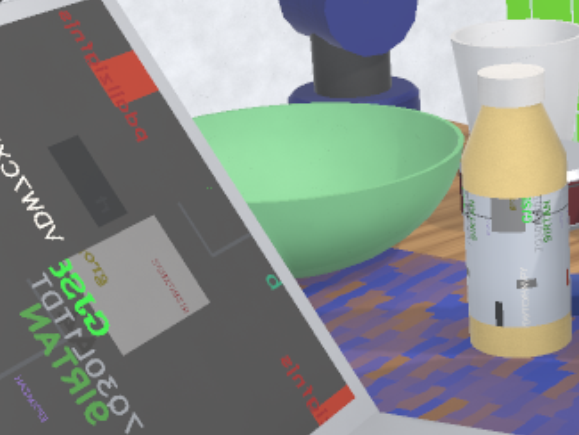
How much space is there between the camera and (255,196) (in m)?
0.967

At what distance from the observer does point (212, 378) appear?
2.020 feet

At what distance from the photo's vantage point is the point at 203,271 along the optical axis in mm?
640

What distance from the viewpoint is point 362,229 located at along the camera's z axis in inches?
32.27
